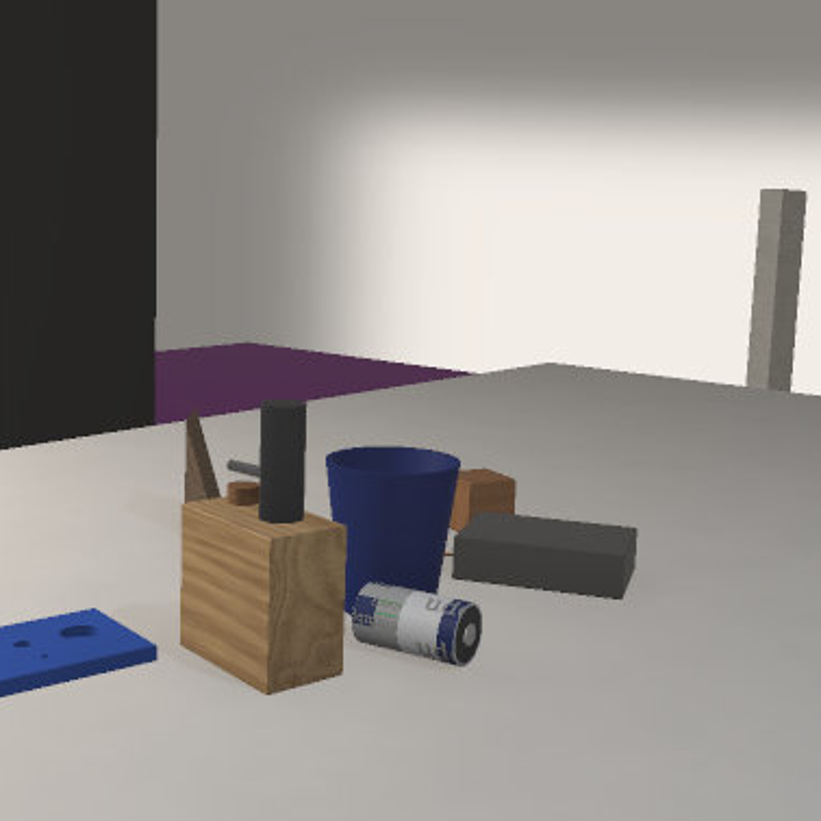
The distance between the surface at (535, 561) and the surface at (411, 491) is 13 cm.
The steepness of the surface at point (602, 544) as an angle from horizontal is 2°.
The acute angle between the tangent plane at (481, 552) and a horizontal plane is 90°.
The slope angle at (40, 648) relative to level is 1°.
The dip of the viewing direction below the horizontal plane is 10°.
